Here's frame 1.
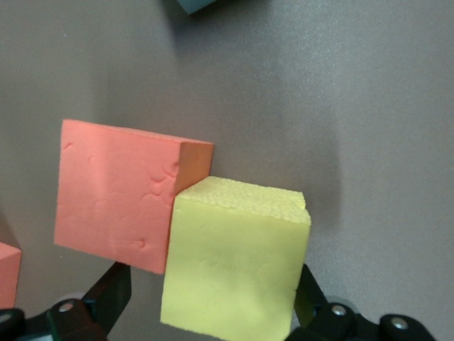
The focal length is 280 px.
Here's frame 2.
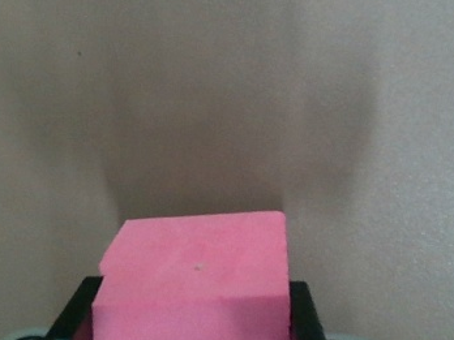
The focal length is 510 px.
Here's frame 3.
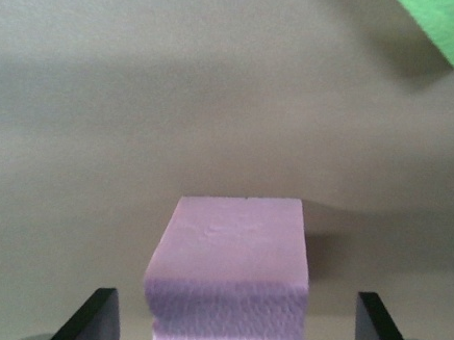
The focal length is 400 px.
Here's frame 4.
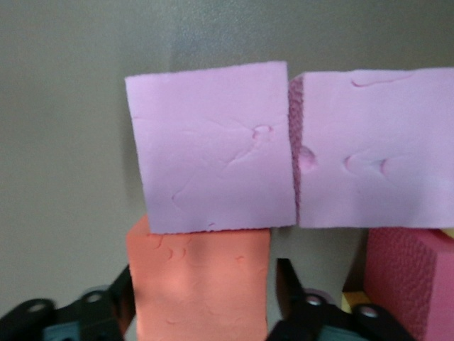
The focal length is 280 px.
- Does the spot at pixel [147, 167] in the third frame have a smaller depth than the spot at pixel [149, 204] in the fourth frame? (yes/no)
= no
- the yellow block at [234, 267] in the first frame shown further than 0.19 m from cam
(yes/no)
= no
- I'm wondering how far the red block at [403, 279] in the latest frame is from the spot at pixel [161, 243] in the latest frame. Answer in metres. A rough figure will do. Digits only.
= 0.12
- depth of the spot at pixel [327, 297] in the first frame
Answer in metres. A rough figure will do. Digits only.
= 0.17
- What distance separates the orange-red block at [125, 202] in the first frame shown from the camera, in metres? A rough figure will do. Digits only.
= 0.12
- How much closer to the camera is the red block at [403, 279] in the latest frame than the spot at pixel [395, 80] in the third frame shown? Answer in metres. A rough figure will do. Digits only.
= 0.03
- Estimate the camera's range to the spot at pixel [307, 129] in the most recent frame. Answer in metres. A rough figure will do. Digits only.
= 0.10
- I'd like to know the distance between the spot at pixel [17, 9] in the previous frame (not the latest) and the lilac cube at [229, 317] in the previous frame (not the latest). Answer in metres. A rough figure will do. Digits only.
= 0.15
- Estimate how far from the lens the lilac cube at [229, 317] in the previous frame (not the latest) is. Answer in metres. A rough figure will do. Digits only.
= 0.14
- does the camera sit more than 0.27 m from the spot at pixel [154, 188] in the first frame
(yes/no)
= no
